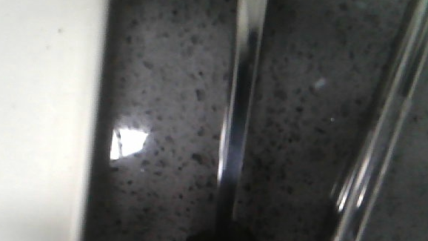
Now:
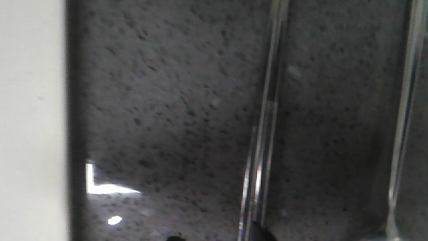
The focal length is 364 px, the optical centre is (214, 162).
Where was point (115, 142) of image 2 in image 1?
[161, 120]
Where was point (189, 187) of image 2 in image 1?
[254, 202]
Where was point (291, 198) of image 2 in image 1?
[391, 238]
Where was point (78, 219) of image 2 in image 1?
[87, 224]
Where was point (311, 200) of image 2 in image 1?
out of view
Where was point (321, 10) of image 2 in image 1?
out of view
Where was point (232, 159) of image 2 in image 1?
[324, 172]
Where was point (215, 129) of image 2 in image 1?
[310, 124]
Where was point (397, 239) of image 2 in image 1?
out of view
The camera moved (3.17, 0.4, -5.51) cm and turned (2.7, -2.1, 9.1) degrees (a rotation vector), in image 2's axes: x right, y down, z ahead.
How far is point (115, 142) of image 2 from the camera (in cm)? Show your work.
Same point in image 1: (161, 120)
Lens distortion: small
With the camera's turn undone = (161, 120) rotated by (-2.7, 2.1, -9.1) degrees = (170, 145)
Parallax in x = 170 - 115 = 55 px
Pixels from centre = 170 - 214 = -44 px
Depth = (focal length * move right - pixels from centre * move ahead) / parallax = (364 * 3.17 - (-44) * (-5.51)) / 55 = (1153.88 - 242.44) / 55 = 911.44 / 55 = 16.6 cm
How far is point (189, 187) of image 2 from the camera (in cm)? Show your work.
Same point in image 1: (254, 202)
Lens distortion: small
With the camera's turn undone = (254, 202) rotated by (-2.7, 2.1, -9.1) degrees = (275, 212)
Parallax in x = 275 - 189 = 86 px
Pixels from centre = 275 - 214 = 61 px
Depth = (focal length * move right - pixels from centre * move ahead) / parallax = (364 * 3.17 - 61 * (-5.51)) / 86 = (1153.88 - (-336.11)) / 86 = 1489.99 / 86 = 17.3 cm
